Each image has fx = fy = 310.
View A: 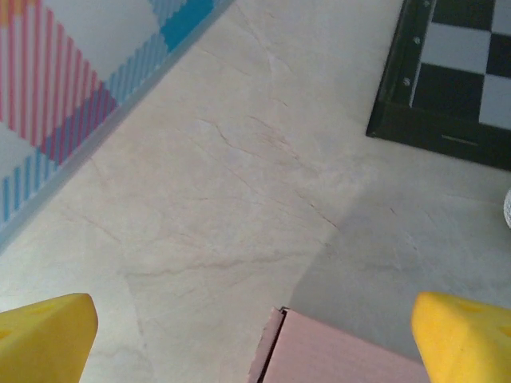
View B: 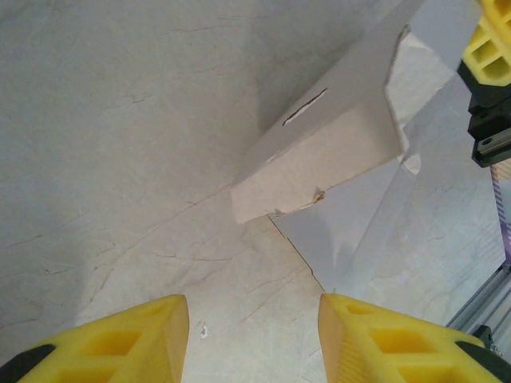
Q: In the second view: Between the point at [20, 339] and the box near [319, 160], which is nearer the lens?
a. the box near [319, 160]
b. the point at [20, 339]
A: a
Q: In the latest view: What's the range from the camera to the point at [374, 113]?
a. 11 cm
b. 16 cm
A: a
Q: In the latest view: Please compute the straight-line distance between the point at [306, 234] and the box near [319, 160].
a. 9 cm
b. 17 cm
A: b
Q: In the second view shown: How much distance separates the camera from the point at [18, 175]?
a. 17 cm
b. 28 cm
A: a
